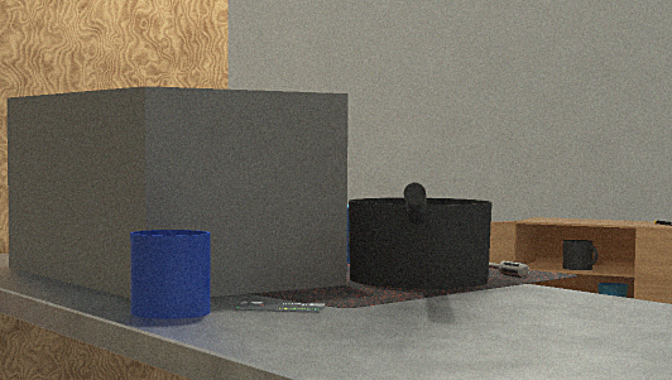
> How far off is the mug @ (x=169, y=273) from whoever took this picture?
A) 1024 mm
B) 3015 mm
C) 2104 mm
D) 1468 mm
A) 1024 mm
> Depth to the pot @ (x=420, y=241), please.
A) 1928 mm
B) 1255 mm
B) 1255 mm
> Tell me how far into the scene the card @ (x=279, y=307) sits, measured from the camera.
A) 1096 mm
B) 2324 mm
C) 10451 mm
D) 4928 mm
A) 1096 mm
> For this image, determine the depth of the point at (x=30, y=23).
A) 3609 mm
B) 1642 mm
B) 1642 mm
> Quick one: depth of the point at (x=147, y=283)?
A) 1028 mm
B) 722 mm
A) 1028 mm
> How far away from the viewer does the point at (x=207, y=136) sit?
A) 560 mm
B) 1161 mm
B) 1161 mm
